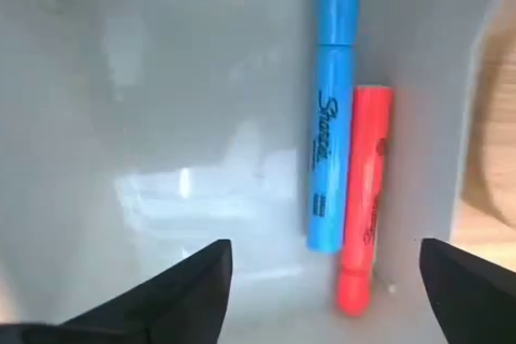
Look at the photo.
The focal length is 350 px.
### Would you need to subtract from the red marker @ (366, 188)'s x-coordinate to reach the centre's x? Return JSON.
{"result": "yes"}

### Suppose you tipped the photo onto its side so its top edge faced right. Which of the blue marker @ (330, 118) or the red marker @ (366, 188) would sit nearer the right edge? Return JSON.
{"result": "the blue marker"}

